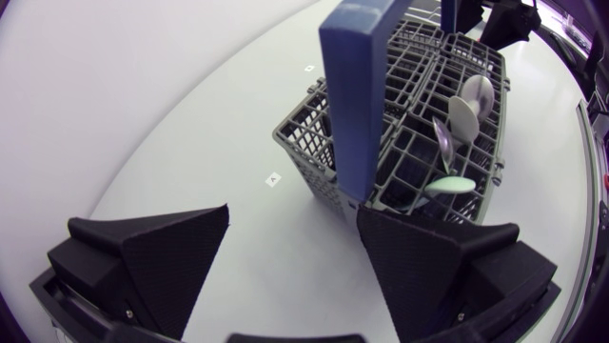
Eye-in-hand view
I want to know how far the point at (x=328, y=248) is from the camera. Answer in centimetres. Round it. 21 cm.
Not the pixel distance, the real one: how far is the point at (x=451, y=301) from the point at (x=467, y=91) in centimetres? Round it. 15 cm.
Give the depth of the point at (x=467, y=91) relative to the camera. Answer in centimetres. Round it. 12 cm.
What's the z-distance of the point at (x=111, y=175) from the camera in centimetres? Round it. 41 cm.
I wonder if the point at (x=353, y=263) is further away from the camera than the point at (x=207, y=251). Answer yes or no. Yes.
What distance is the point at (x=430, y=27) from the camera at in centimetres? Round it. 18 cm.
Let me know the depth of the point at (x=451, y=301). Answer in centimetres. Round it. 3 cm.
